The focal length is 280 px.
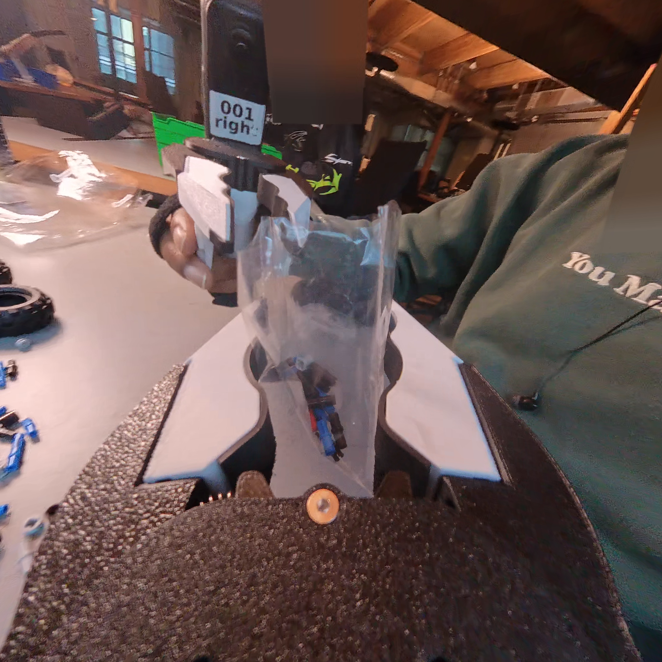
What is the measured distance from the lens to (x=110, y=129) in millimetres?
788

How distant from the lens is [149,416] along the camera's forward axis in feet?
0.240

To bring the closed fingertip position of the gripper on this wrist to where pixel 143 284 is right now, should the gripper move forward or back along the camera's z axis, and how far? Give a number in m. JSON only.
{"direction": "forward", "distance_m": 0.196}

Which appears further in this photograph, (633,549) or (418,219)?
(418,219)

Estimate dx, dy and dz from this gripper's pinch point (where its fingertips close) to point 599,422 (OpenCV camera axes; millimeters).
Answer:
(196, 81, 50)

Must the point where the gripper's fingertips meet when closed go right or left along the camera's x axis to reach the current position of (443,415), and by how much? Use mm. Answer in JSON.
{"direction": "right", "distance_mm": 30}

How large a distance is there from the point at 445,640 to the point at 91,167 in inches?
27.25

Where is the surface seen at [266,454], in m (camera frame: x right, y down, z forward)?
(-0.018, 0.033, 0.075)

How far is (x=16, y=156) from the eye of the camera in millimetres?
506

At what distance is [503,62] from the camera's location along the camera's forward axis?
4488mm

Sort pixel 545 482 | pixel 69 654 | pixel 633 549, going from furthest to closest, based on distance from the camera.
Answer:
pixel 633 549, pixel 545 482, pixel 69 654

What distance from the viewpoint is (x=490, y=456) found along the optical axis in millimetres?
65

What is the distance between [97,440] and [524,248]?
413 mm

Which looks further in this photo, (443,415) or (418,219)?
(418,219)

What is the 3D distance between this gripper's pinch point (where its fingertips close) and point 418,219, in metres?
0.332

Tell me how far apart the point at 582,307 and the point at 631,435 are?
0.102 meters

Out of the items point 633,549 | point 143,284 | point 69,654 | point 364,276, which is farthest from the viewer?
point 143,284

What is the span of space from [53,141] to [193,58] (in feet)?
17.150

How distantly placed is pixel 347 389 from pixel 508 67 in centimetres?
681.3

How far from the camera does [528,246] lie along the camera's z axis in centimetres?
29.6

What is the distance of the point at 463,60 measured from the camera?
14.728 ft

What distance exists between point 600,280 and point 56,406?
0.433m

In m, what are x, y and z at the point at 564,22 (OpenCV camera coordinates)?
(2.560, -3.385, 3.048)

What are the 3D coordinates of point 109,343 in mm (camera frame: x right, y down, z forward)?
(-204, 12, 256)

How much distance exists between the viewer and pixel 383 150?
121.2 cm

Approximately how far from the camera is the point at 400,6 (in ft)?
13.506
